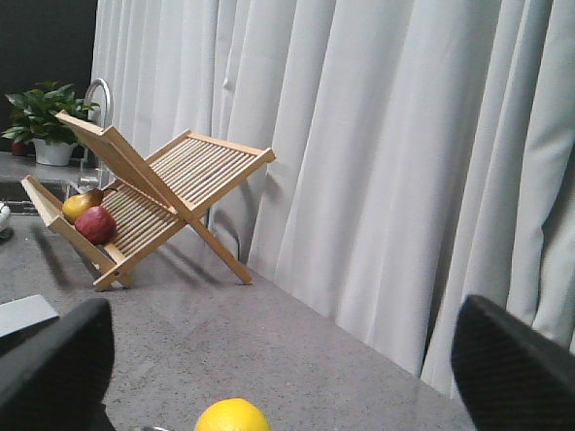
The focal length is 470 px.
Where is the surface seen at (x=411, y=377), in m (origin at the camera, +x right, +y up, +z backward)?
(0.175, -0.228, -0.683)

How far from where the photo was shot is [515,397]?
0.09m

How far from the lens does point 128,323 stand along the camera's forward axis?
0.71 meters

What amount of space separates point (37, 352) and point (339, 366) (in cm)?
63.1

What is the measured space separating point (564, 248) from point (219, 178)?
61.0 centimetres

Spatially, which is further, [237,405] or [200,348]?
[200,348]

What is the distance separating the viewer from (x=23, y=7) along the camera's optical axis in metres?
1.99

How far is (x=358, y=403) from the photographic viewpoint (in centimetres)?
59.5

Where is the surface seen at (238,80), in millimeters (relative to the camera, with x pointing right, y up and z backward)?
(-110, 304, -1061)

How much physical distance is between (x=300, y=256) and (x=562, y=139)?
0.50 m

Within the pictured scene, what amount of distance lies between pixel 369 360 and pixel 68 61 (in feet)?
6.50

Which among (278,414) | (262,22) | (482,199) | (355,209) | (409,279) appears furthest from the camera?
(262,22)

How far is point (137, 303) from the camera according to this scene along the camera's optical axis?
0.78 meters

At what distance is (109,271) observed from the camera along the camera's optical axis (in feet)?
2.66

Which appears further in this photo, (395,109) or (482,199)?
(395,109)

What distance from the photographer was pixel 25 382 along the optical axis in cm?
7.9

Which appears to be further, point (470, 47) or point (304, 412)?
point (470, 47)

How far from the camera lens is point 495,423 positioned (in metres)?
0.10

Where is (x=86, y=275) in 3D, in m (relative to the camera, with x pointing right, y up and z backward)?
(-0.362, -0.107, -0.870)

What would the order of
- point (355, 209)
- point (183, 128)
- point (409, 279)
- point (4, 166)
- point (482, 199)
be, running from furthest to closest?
point (4, 166), point (183, 128), point (355, 209), point (409, 279), point (482, 199)

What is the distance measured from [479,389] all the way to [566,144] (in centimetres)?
51.1

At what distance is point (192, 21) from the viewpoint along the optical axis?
4.237 ft
